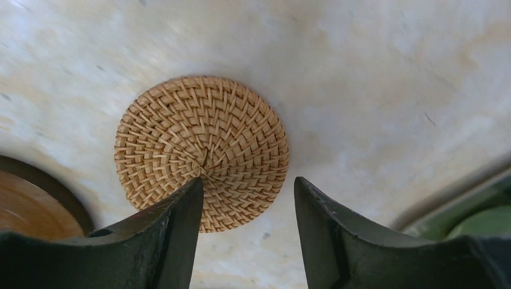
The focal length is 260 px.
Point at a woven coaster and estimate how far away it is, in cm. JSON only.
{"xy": [201, 129], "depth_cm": 13.6}
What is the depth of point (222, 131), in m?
0.139
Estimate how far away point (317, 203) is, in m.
0.100
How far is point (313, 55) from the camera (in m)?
0.134
